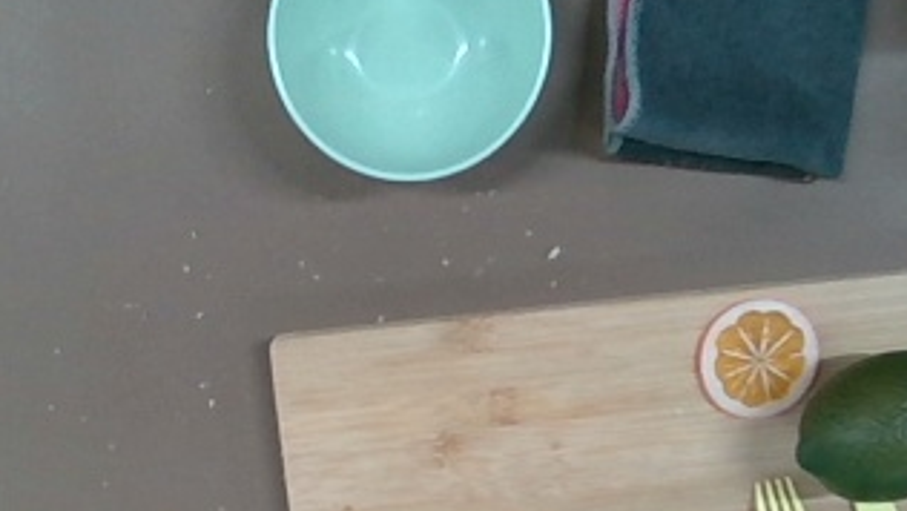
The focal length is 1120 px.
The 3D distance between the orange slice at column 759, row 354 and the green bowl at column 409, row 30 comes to 22.5 centimeters.
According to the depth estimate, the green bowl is 50.6 centimeters from the camera.
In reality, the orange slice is 5.7 centimeters wide.
